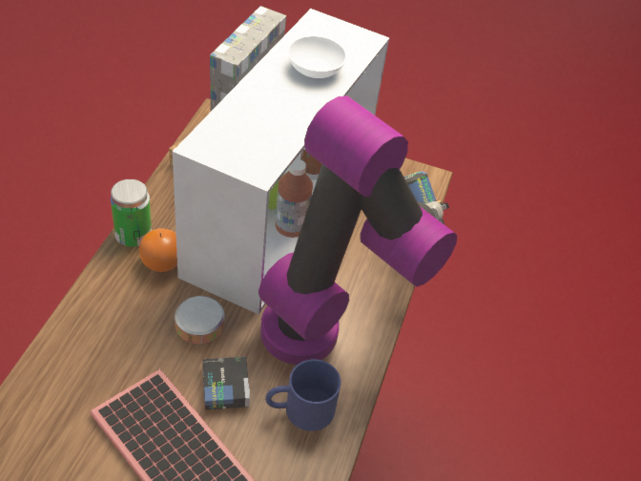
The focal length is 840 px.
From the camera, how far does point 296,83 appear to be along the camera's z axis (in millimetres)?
1483

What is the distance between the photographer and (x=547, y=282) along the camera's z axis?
2.87 metres

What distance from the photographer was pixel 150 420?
135.0cm

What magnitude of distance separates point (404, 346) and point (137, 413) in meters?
1.39

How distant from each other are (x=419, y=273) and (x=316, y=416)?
0.937 ft

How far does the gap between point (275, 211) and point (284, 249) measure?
102 mm

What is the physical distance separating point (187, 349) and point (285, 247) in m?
0.29

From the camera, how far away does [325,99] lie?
1.46m

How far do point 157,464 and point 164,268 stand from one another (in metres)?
0.38

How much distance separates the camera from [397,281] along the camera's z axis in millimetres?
1613

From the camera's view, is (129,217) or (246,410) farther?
(129,217)

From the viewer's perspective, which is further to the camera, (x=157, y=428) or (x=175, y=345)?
(x=175, y=345)

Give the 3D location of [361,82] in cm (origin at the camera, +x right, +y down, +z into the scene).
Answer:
(8.2, -31.8, 169.5)

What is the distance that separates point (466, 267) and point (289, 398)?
1628 millimetres

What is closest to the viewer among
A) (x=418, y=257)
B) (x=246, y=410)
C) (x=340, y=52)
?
(x=418, y=257)

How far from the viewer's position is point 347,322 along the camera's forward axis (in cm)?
153.7

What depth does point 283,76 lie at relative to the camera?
4.896ft

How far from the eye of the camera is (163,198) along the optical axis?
1701mm

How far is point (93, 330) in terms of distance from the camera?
147.4 cm

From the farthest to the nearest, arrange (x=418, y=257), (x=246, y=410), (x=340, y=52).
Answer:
(x=340, y=52) > (x=246, y=410) > (x=418, y=257)

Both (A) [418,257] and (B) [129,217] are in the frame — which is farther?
(B) [129,217]

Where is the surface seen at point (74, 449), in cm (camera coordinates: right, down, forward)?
(-37.9, 32.4, 132.4)

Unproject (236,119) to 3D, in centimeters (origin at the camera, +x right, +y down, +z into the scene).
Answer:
(-13.9, -20.0, 140.2)
